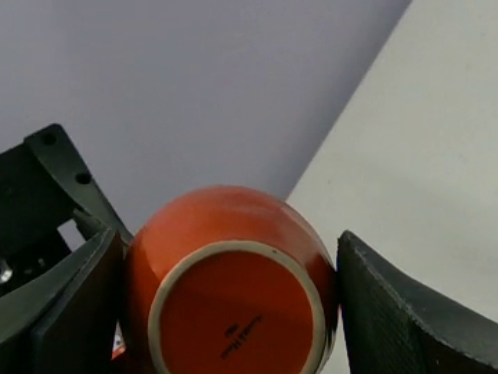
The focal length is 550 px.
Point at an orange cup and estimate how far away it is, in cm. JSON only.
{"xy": [230, 319], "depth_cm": 11.5}
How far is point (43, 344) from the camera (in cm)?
7.7
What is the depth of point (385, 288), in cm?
9.6
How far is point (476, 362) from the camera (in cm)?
5.7
